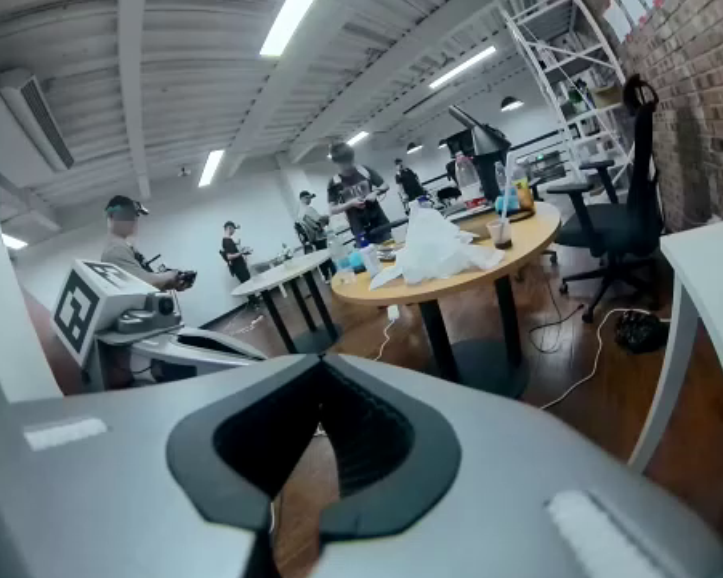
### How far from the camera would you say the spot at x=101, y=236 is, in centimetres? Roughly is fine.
254 centimetres

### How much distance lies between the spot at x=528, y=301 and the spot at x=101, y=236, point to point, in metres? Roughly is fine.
5.53 metres

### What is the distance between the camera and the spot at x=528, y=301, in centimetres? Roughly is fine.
157 centimetres

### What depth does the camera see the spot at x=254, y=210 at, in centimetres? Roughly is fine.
427 centimetres

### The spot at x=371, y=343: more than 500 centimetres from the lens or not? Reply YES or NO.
NO

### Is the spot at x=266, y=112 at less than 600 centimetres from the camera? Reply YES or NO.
YES

